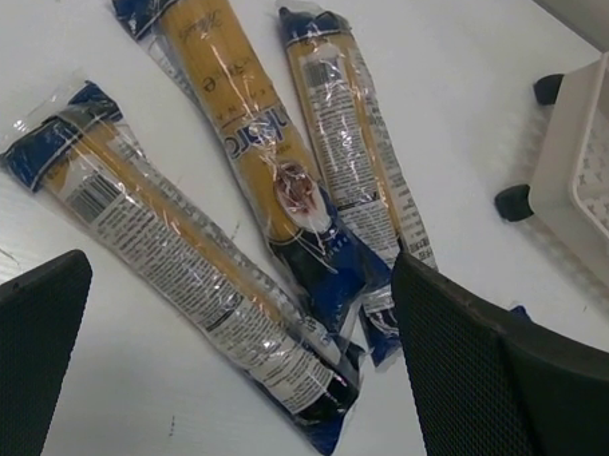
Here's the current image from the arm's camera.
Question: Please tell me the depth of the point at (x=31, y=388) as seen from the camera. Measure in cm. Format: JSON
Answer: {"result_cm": 10.9}

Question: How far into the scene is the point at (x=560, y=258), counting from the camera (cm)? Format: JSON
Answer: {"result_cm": 58.5}

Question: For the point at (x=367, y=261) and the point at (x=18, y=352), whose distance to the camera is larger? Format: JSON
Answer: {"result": "point at (x=367, y=261)"}

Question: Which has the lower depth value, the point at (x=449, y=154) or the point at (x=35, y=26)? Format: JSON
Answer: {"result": "point at (x=35, y=26)"}

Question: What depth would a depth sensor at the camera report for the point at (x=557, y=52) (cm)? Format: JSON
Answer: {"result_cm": 65.6}

